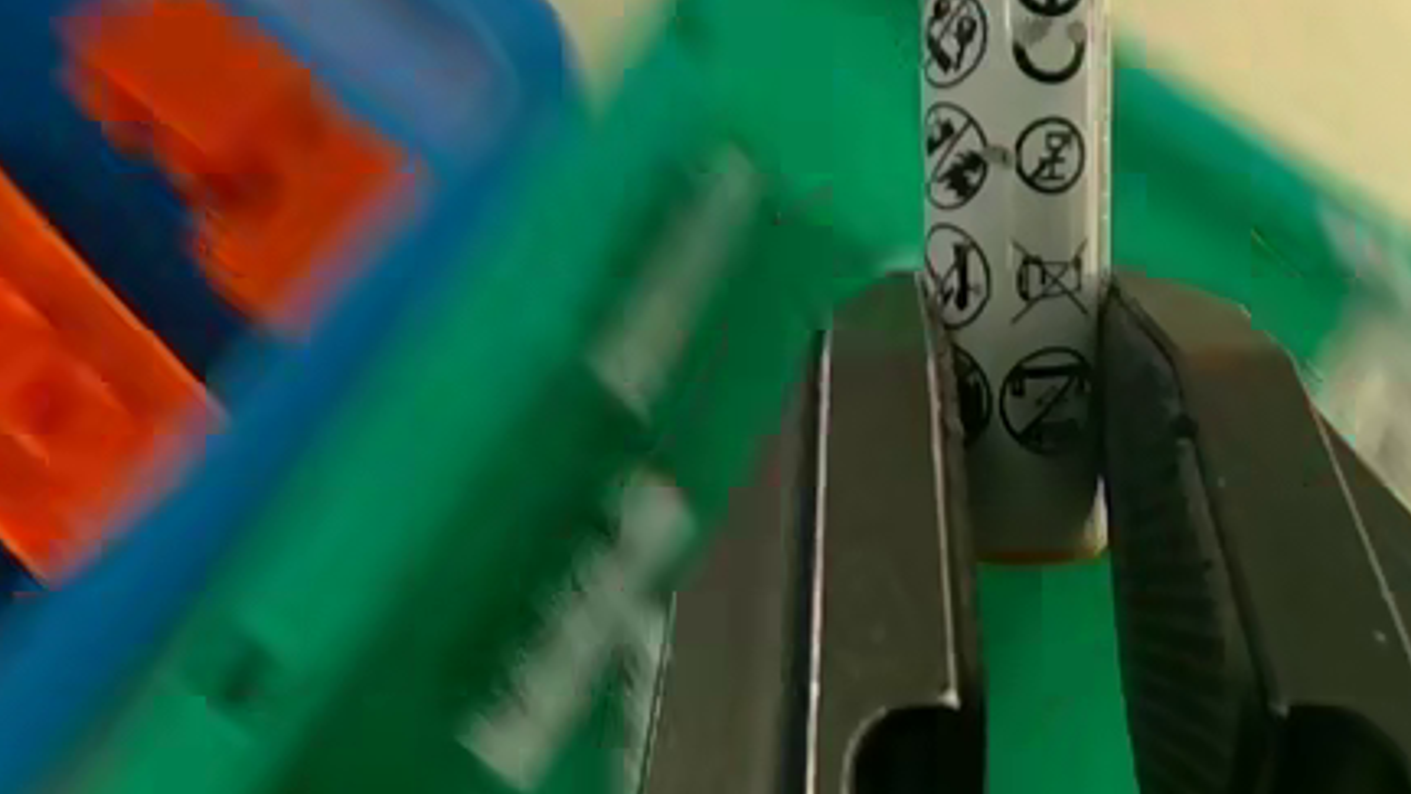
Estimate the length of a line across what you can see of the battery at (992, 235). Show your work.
Actual size ≈ 1.3 cm
Edge pixels: (925, 235), (1108, 235)
Apparent size = 1108 - 925 = 183 px
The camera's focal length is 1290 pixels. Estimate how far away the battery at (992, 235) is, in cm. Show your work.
Depth = focal length * actual size / apparent size = 1290 * 1.3 / 183 = 9.2 cm
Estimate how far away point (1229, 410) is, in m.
0.073
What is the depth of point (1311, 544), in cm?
6.5
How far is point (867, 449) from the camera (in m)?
0.070
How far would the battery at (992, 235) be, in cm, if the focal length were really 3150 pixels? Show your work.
Depth = focal length * actual size / apparent size = 3150 * 1.3 / 183 = 22.4 cm
